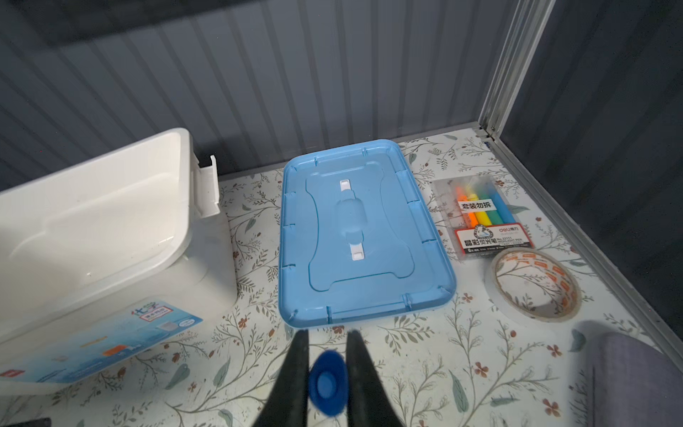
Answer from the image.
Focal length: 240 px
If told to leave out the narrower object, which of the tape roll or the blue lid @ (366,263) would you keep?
the blue lid
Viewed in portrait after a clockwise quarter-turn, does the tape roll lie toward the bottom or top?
bottom
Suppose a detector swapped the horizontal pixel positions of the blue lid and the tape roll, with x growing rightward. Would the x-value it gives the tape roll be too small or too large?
too small
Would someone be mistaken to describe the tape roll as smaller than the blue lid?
no
